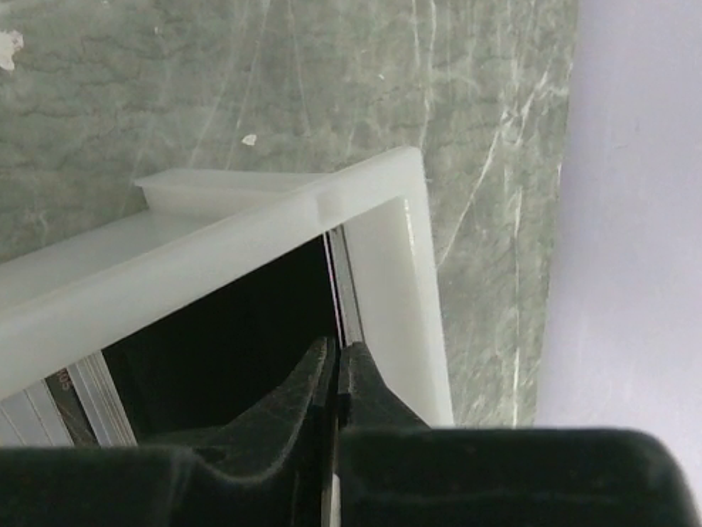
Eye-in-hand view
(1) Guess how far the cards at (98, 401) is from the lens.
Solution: 15.8cm
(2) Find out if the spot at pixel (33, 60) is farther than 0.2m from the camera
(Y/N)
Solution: N
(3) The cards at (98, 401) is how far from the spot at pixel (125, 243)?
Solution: 5.0cm
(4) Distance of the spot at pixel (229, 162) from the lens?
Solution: 19.4cm
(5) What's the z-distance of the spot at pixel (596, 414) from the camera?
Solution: 44.5cm
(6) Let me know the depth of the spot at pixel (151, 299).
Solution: 9.5cm
